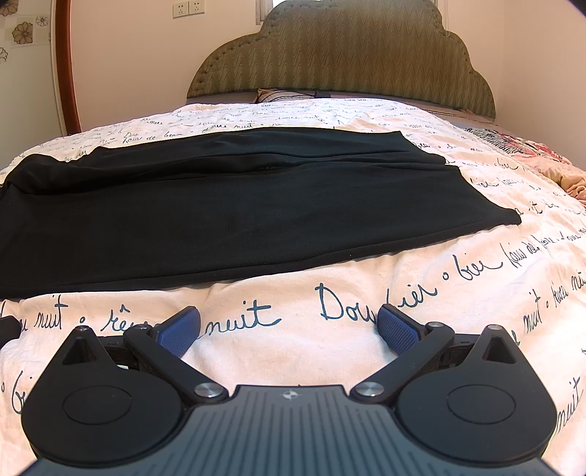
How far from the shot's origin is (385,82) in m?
1.364

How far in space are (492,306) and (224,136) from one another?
36.4 cm

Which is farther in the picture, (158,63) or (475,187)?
(158,63)

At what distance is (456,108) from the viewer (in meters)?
1.530

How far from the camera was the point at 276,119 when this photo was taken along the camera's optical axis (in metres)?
0.479

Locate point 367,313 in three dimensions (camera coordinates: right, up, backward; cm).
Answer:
(3.8, -3.5, -13.9)

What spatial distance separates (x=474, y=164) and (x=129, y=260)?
0.440 metres

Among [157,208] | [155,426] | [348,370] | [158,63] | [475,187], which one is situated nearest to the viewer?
[155,426]

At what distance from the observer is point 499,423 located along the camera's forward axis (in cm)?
3.7

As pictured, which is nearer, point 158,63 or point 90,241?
point 90,241

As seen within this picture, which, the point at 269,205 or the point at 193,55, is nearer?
the point at 269,205

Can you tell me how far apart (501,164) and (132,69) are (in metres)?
1.668

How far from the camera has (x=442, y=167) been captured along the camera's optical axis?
0.974 ft

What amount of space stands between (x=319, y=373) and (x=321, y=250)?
3.13 inches

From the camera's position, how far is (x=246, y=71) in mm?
1204

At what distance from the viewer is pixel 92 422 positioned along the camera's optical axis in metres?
0.037

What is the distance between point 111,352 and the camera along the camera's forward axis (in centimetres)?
7.5

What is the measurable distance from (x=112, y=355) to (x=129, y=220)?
155mm

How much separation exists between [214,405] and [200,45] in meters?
1.594

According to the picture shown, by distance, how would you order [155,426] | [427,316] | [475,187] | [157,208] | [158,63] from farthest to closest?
[158,63], [475,187], [157,208], [427,316], [155,426]

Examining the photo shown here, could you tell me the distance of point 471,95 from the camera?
1473 mm

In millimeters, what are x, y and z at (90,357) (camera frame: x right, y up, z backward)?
(-71, -38, -70)

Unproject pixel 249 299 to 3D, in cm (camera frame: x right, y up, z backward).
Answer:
(-2.4, -2.7, -14.3)
